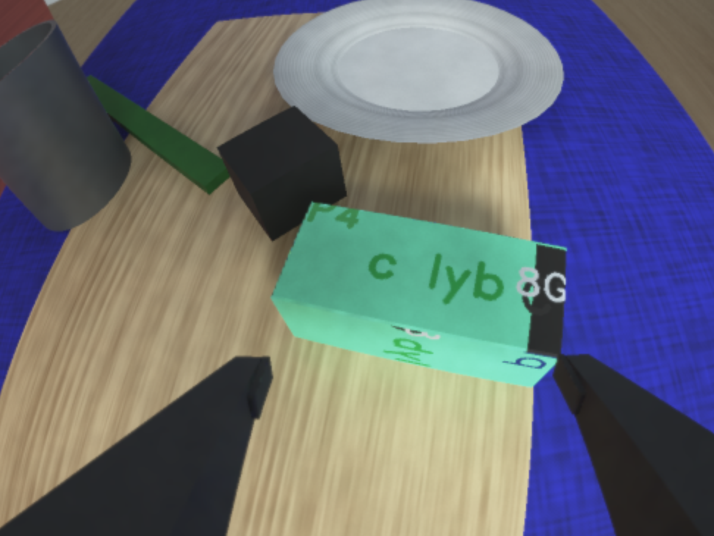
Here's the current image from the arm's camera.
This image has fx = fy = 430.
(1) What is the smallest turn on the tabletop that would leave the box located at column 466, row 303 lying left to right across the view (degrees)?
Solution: Roughly 16°.
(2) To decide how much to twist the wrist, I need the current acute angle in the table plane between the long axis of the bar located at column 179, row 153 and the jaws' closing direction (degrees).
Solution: Roughly 38°.
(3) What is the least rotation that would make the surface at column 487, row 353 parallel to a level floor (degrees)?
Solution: Roughly 90°.
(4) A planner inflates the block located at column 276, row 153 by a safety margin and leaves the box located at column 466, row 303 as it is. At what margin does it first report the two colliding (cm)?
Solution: Roughly 2 cm.
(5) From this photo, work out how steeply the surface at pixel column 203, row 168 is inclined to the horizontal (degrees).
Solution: Roughly 0°.
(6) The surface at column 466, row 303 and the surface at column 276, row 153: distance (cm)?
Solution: Roughly 10 cm.
